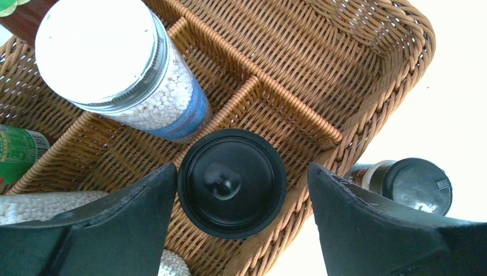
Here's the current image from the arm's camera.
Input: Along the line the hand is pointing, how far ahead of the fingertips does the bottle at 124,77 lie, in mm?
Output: 9 mm or so.
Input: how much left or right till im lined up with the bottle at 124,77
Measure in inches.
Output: 2.0 in to the left.
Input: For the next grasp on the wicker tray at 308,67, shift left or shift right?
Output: Right, no doubt.
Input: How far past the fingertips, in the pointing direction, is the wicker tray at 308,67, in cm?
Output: That'd be 14.2 cm.
